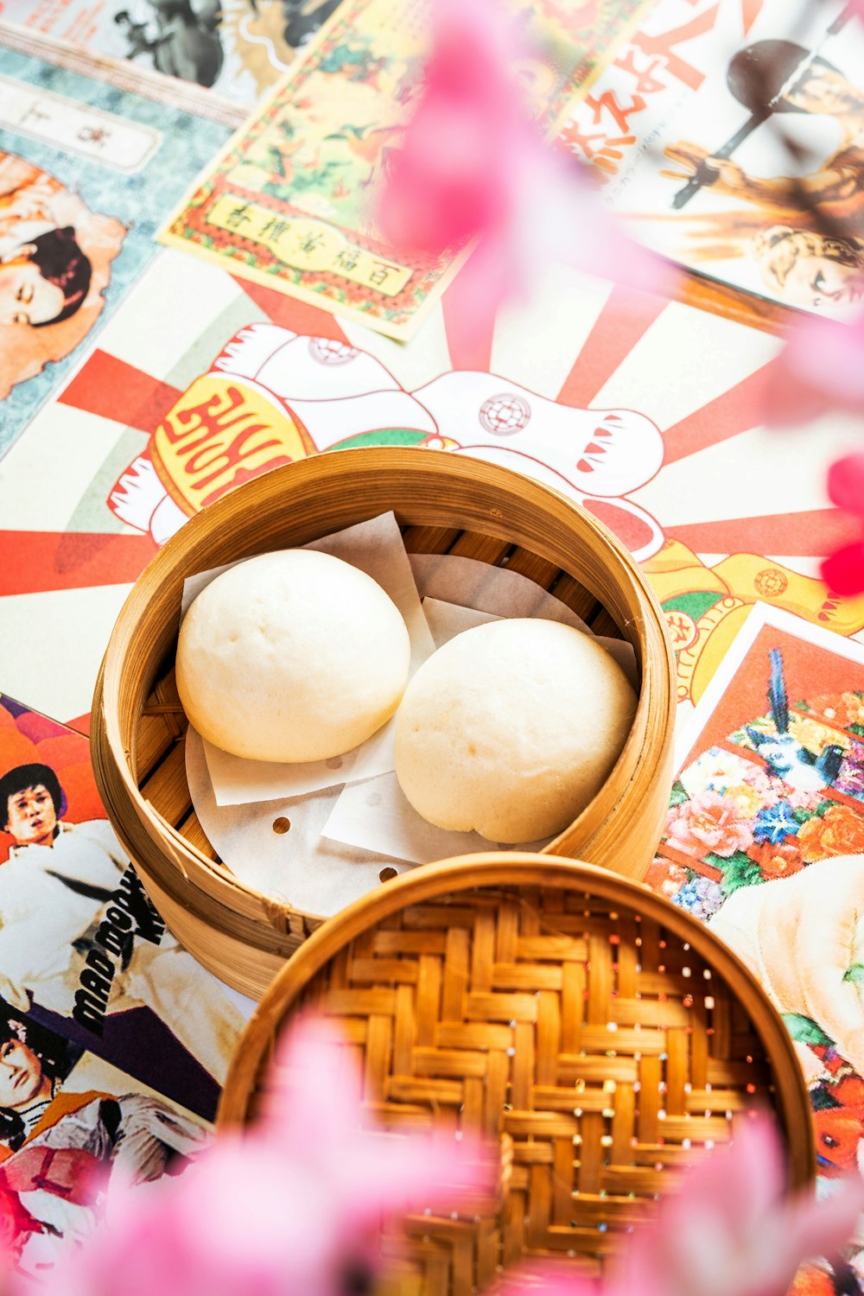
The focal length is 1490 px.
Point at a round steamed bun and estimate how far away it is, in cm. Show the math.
Location: (511, 730)
Opposite edges: (407, 795), (617, 665)
Size in the image = sqrt((617 - 407)^2 + (795 - 665)^2) = 247 px
True size: about 6.9 cm
Depth = focal length * true size / size in the image = 1490 * 6.9 / 247 = 41.6 cm
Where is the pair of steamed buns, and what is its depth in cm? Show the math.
Location: (452, 717)
Opposite edges: (181, 627), (615, 756)
Size in the image = sqrt((615 - 181)^2 + (756 - 627)^2) = 453 px
True size: about 13.1 cm
Depth = focal length * true size / size in the image = 1490 * 13.1 / 453 = 43.1 cm
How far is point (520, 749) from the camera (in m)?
0.410
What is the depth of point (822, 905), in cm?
43.8
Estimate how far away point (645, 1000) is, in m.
0.330
